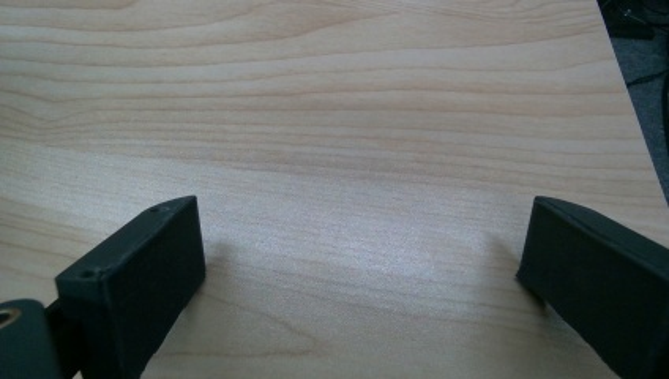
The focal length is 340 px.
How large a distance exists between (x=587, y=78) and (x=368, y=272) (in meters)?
0.116

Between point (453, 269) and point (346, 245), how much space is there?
0.103ft

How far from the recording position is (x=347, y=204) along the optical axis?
0.108 meters

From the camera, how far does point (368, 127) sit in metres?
0.121

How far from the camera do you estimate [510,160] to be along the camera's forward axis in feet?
0.377

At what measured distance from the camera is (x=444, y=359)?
8.8 cm

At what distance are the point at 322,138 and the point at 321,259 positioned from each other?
4.3 centimetres

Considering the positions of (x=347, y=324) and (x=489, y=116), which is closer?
(x=347, y=324)

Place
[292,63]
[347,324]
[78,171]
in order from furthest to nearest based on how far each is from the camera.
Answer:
[292,63], [78,171], [347,324]

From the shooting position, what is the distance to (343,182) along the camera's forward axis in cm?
11.1

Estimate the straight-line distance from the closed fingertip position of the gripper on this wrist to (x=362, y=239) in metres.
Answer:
0.013

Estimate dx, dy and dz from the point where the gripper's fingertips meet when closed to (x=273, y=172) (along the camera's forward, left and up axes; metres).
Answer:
(0.000, 0.029, 0.012)

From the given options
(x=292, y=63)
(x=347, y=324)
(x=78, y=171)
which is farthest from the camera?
(x=292, y=63)

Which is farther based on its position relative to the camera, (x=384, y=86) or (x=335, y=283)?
(x=384, y=86)

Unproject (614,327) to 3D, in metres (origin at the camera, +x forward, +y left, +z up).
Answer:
(0.062, -0.051, -0.025)

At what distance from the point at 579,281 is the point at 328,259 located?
6.0cm

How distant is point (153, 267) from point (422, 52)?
12.3 cm

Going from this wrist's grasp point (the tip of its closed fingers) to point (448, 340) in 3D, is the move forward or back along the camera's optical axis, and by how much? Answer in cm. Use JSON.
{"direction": "back", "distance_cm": 2.3}

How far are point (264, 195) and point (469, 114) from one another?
0.257 feet

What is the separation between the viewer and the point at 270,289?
96 millimetres

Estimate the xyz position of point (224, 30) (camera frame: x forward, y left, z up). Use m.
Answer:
(0.144, 0.046, 0.067)

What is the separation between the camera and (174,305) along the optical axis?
72mm

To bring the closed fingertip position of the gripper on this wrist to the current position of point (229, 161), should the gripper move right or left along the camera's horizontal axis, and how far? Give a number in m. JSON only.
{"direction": "left", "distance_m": 0.044}

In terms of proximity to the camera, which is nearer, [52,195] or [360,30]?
[52,195]

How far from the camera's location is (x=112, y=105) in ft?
0.413

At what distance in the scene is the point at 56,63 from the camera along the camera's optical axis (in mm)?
136

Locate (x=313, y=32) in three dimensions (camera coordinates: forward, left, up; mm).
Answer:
(143, 9, 66)
